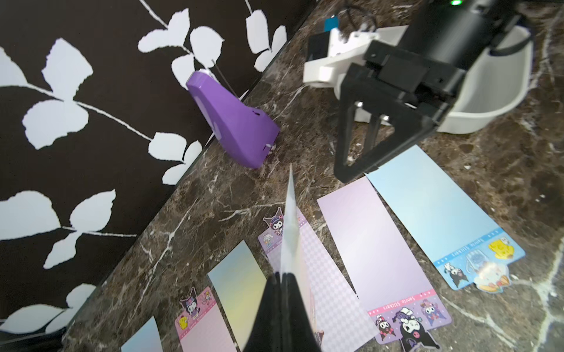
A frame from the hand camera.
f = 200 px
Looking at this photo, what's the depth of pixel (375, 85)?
13.7 cm
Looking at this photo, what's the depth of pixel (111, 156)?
41.8 cm
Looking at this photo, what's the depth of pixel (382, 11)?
47.0 cm
